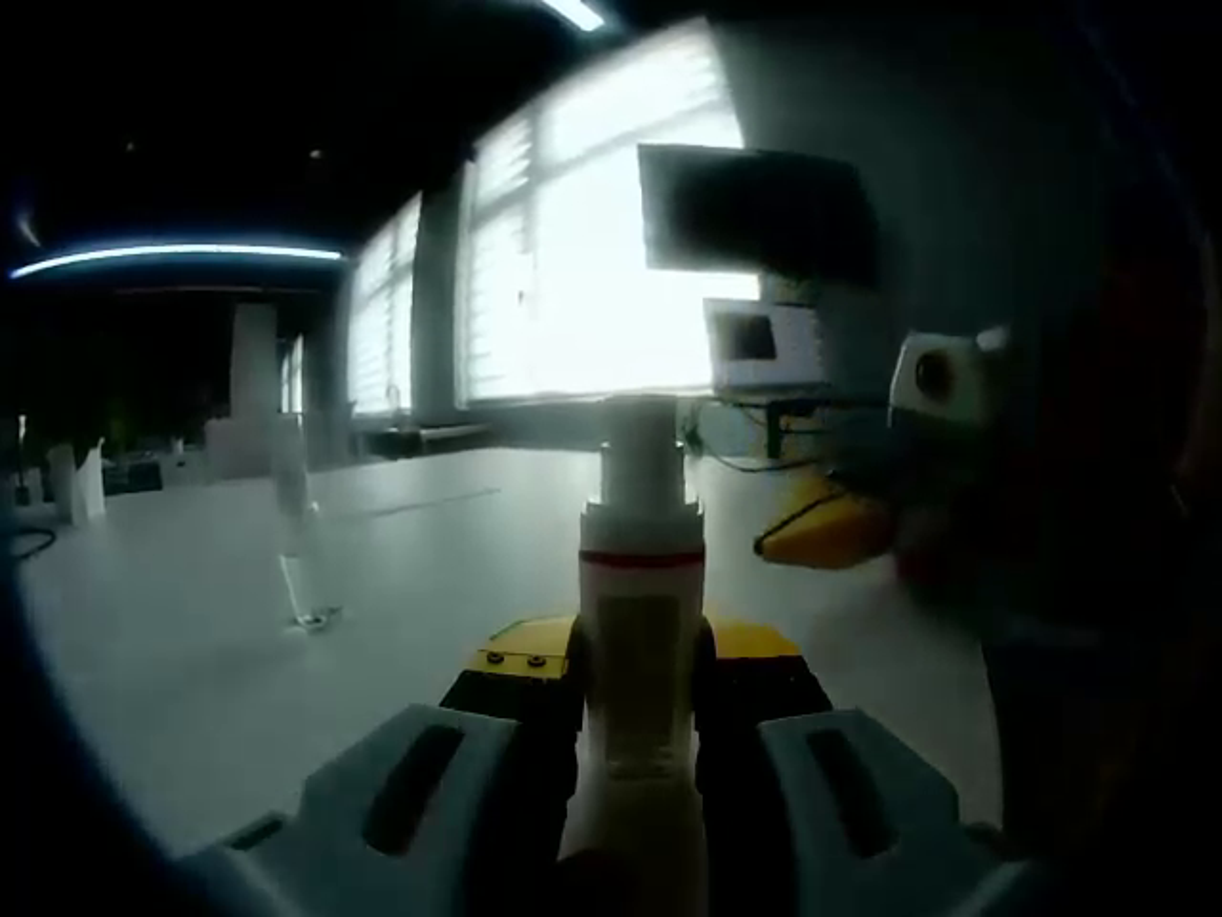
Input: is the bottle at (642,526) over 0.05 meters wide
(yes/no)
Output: No.
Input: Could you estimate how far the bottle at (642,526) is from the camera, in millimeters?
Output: 84
